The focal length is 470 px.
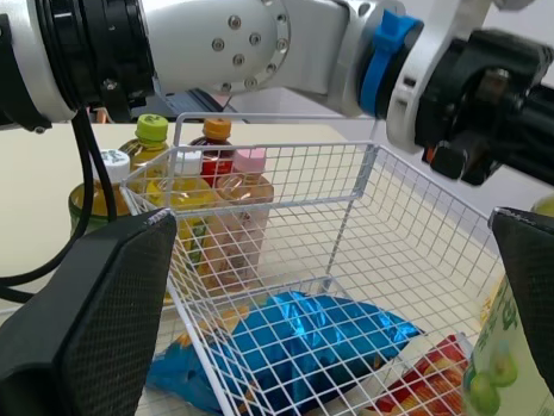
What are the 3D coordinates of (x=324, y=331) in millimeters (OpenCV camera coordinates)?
(31, 81, 310)

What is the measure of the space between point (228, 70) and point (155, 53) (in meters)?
0.033

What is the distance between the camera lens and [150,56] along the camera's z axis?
205 mm

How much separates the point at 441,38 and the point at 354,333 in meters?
0.205

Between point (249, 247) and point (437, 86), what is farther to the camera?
point (249, 247)

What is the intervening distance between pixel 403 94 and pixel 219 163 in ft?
0.816

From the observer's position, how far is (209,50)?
20.6 cm

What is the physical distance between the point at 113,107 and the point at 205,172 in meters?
0.192

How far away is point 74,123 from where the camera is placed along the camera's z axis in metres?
0.236

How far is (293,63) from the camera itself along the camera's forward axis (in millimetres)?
224

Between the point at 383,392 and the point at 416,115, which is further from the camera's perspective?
the point at 383,392

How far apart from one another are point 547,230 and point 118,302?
2.87 inches

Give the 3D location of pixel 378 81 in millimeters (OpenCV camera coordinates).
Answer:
(48, -59, 214)

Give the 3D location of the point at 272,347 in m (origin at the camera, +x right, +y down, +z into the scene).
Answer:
(-0.003, 0.086, 0.294)

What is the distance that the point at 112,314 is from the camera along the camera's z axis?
2.73 inches

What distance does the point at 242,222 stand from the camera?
416 mm

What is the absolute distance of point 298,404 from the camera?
286 mm

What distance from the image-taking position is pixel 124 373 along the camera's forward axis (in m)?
0.074

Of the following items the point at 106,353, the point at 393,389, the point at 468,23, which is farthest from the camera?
the point at 393,389

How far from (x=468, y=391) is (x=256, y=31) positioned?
190 mm

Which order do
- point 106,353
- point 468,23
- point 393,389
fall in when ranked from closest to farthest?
point 106,353 → point 468,23 → point 393,389

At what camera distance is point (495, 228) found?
0.103 metres
